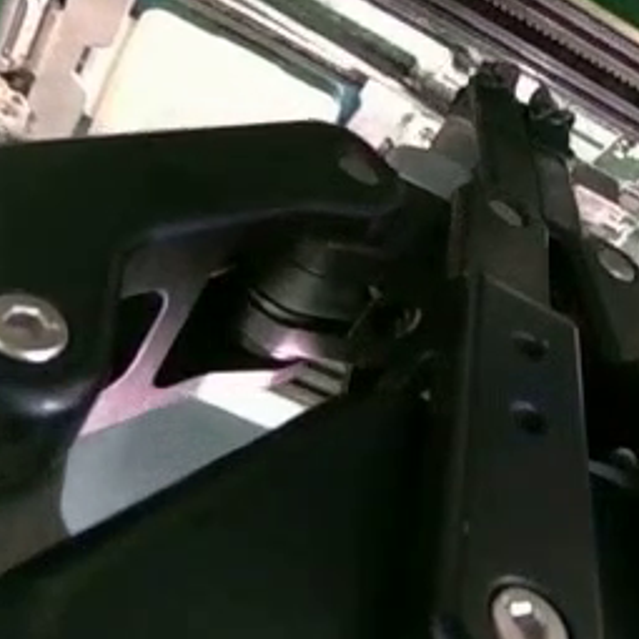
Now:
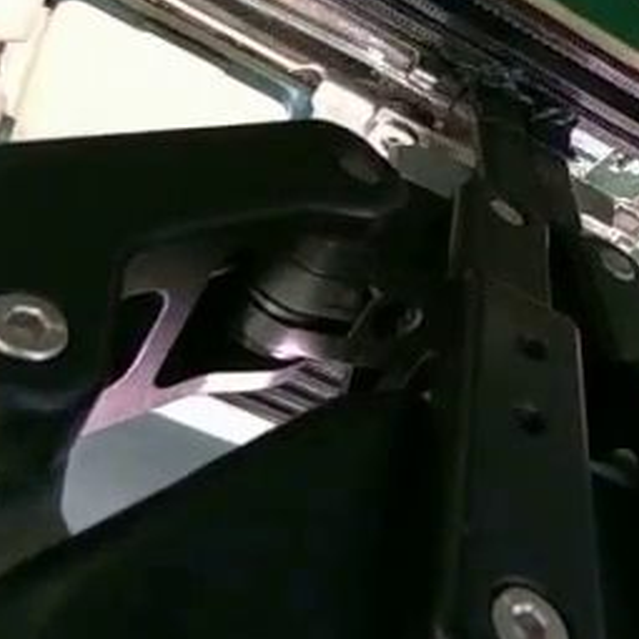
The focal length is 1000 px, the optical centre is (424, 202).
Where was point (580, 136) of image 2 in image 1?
[587, 127]
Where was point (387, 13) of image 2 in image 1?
[426, 19]
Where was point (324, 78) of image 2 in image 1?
[369, 78]
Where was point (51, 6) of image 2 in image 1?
[135, 15]
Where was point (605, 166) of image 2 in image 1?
[610, 152]
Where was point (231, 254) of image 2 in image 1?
on the gripper
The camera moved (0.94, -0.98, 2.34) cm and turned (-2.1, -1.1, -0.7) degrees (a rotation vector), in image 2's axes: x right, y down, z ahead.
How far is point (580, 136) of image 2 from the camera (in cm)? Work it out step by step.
Match in image 1: (587, 127)
Lens distortion: small
Corrected for the turn = (587, 127) rotated by (2.1, 1.1, 0.7) degrees = (609, 92)
Disparity in y = 92 - 136 = -44 px
Pixels from centre = 92 - 202 = -110 px
Depth = (focal length * move down - pixels from centre * move ahead) / disparity = (1000 * (-0.98) - (-110) * 2.34) / (-44) = (-980 - (-257.4)) / (-44) = -722.6 / (-44) = 16.4 cm
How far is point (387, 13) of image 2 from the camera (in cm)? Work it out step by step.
Match in image 1: (426, 19)
Lens distortion: small
Corrected for the turn = (426, 19) rotated by (2.1, 1.1, 0.7) degrees = (448, -19)
Disparity in x = 448 - 387 = 61 px
Pixels from centre = 448 - 424 = 24 px
Depth = (focal length * move right - pixels from centre * move ahead) / disparity = (1000 * 0.94 - 24 * 2.34) / 61 = (940 - 56.16) / 61 = 883.84 / 61 = 14.5 cm
